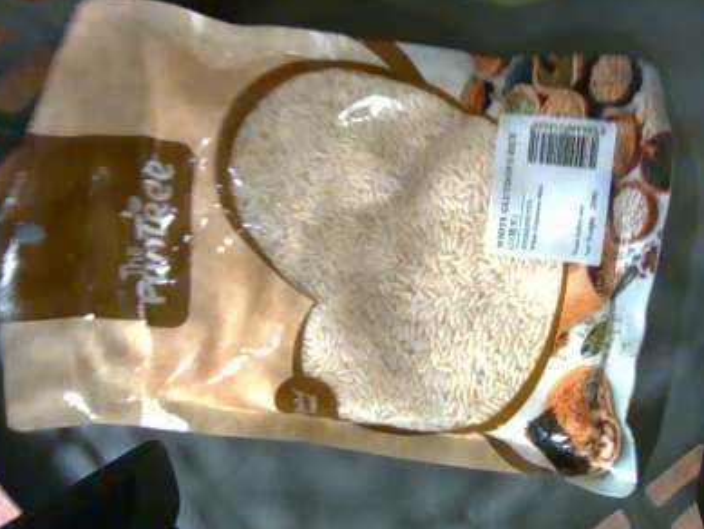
Operator: Between point 373,191 and point 581,386, how far is it? I need it in cm. A rough figure will do. Tell me briefly.
Robot: The distance is about 10 cm.
Operator: Point 373,191: more than 50 cm from the lens or not? Return a boolean.
Robot: false
Operator: Taking 14 cm as the threshold, is point 194,363 beyond it from the camera? Return a boolean.
Robot: true
